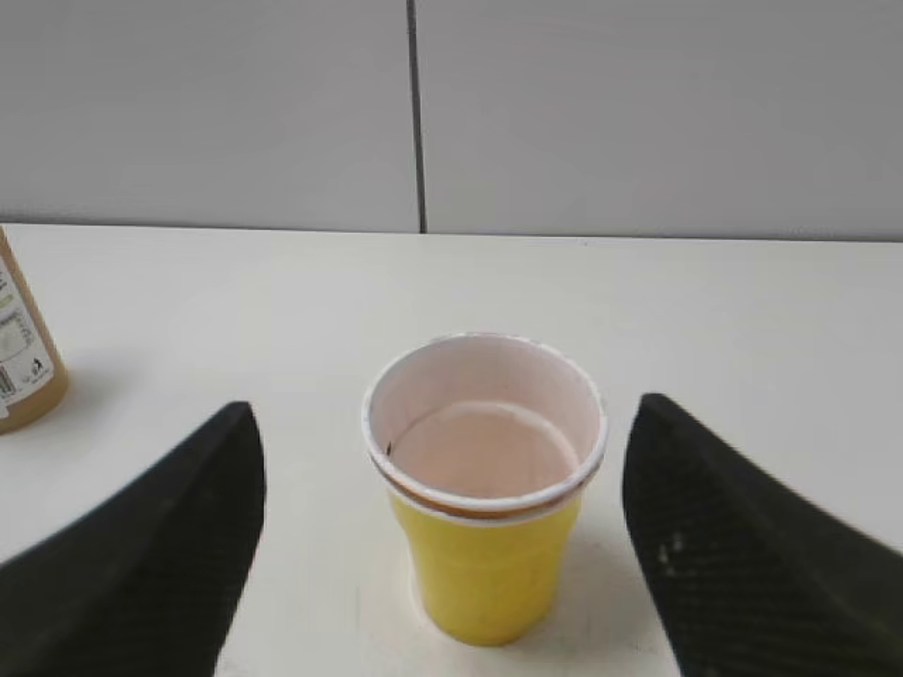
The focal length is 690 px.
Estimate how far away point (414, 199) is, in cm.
45.6
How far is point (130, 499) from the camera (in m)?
0.086
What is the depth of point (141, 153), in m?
0.461
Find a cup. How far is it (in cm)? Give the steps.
Location: (487, 426)
Opposite edges: (452, 336), (549, 608)
Size in pixels = √((549 − 452)² + (608 − 336)²) = 289 px
Actual size ≈ 9.6 cm
Depth = focal length × actual size ÷ size in pixels = 690 × 9.6 ÷ 289 = 22.9 cm
